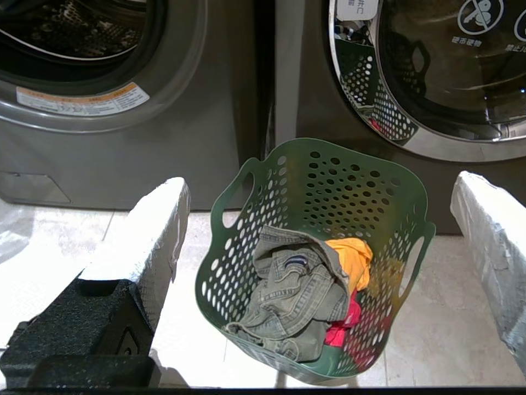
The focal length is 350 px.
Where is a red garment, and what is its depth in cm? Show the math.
Position in the image: (336, 331)
Edge pixels: (330, 345), (358, 303)
Span in pixels = √((358 - 330)² + (345 - 303)²) = 50 px
Physical span ≈ 10.9 cm
Distance from the camera = focal length · physical span / span in pixels = 350 · 10.9 / 50 = 76.3 cm
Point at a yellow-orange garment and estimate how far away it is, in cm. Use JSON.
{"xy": [353, 250], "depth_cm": 75.9}
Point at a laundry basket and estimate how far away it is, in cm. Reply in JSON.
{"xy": [333, 193], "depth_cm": 75.8}
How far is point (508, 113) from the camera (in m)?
0.597
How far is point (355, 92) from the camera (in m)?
0.556
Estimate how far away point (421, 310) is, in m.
0.808
